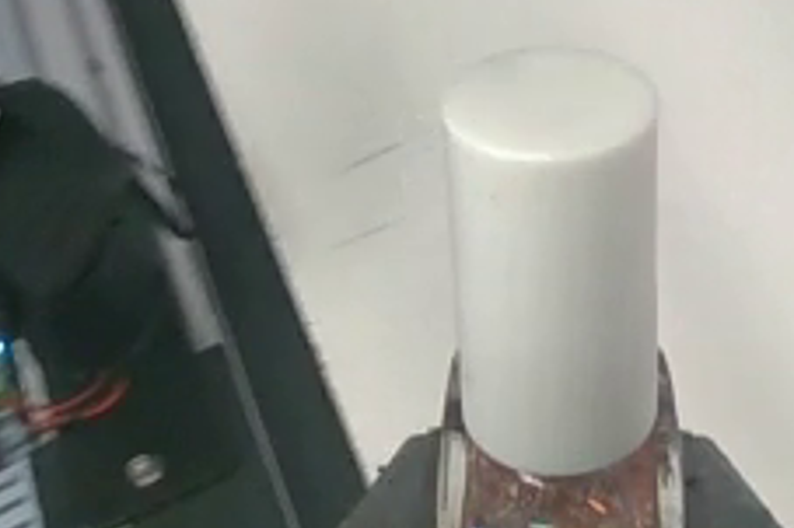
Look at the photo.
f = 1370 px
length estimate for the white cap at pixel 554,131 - 3 cm
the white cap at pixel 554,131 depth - 9 cm
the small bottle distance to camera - 10 cm
